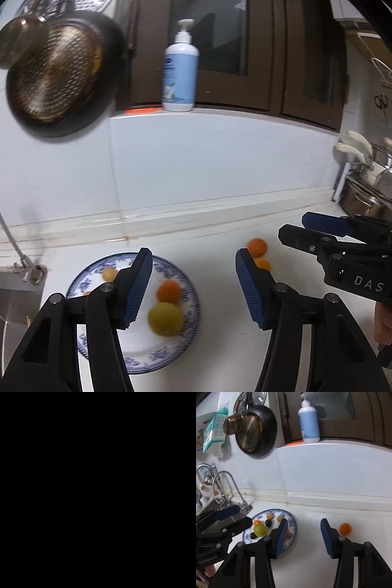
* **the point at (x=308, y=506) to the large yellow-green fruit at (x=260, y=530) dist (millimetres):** 218
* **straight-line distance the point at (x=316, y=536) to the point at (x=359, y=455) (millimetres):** 288
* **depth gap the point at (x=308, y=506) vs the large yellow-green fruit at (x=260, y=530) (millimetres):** 113
